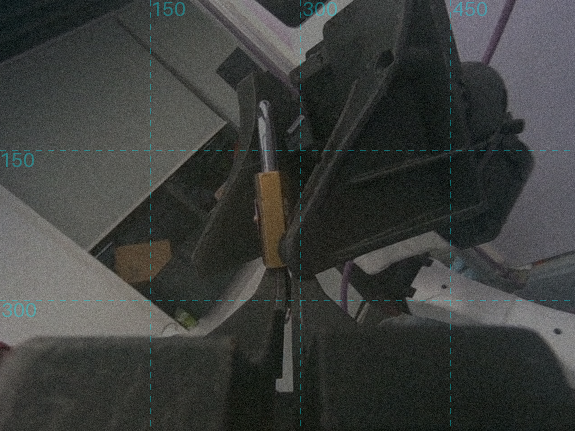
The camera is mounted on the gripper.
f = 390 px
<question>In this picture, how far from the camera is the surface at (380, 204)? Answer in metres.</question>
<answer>0.137</answer>
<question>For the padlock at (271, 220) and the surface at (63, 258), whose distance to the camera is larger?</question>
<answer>surface at (63, 258)</answer>
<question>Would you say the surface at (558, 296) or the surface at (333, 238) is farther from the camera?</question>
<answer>surface at (558, 296)</answer>
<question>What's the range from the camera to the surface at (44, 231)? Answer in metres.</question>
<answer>2.026</answer>
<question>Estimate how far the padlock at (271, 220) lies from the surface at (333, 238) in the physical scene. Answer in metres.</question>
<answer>0.021</answer>
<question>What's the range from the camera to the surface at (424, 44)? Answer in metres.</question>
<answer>0.145</answer>
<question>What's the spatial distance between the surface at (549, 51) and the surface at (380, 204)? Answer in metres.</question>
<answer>0.504</answer>
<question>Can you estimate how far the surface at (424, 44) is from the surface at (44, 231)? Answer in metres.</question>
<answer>2.295</answer>
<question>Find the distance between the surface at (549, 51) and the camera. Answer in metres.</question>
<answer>0.485</answer>
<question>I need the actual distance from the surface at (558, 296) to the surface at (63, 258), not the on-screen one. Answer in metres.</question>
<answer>2.124</answer>
